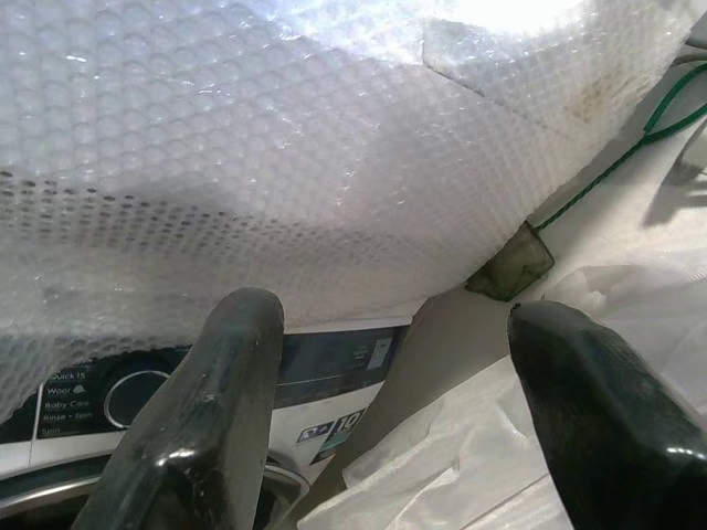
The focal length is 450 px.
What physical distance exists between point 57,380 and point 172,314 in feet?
0.266

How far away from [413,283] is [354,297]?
0.061 meters

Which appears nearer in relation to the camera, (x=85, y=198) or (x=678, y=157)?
(x=85, y=198)

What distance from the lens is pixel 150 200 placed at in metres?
0.200

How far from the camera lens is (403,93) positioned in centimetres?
22.0

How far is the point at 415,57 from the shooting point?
0.214 m

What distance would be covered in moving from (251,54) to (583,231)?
1.315 feet

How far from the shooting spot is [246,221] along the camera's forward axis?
23.1 centimetres

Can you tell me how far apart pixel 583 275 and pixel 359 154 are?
323 millimetres

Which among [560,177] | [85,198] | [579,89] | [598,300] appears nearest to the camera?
[85,198]

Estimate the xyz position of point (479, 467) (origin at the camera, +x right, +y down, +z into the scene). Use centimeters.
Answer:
(11.9, 19.5, 43.2)

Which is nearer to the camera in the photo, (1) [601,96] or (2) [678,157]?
(1) [601,96]

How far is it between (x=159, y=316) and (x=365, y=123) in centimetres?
16.1

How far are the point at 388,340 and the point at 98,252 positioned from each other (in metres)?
0.333

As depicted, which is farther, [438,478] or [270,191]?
[438,478]

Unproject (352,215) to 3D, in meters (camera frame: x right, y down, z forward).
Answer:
(-0.002, -0.029, 0.263)

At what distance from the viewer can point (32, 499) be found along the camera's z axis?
0.305 metres

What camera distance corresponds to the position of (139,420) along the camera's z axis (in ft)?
0.197

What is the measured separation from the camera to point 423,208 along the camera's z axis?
0.956 feet

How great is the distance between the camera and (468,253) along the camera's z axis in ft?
1.261

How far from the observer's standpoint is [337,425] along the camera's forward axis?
0.527 meters

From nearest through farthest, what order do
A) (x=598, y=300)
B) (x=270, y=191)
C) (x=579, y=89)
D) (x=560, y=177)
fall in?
1. (x=270, y=191)
2. (x=579, y=89)
3. (x=560, y=177)
4. (x=598, y=300)

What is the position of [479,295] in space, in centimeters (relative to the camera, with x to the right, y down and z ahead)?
(15.3, 3.7, 55.8)
